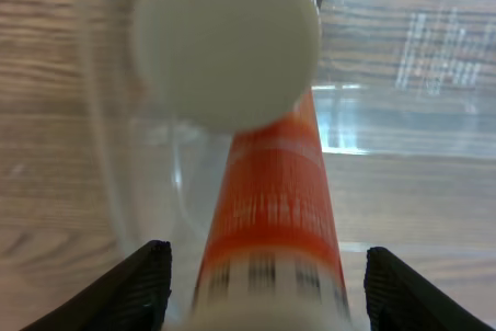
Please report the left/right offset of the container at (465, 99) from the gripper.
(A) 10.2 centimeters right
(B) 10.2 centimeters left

(A)

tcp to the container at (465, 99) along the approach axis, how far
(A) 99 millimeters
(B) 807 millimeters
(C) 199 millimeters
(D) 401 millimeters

(A)

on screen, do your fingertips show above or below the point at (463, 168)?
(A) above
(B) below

(B)

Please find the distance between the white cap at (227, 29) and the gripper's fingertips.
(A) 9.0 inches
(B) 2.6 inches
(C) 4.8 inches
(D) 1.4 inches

(B)

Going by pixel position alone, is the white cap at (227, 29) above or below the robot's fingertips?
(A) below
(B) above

(B)

